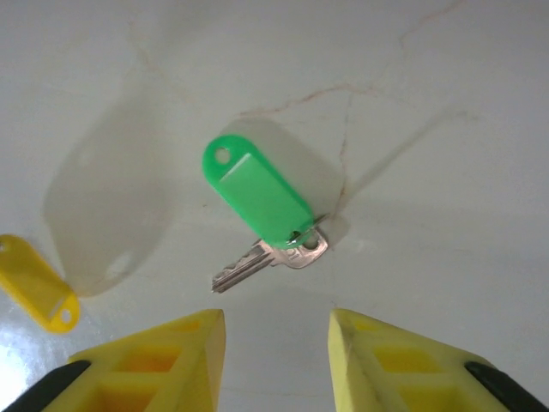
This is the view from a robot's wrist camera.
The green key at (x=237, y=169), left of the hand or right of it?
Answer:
left
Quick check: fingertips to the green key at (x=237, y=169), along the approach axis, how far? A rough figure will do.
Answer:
4 cm
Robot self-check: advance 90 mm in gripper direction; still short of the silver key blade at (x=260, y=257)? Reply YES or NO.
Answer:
NO
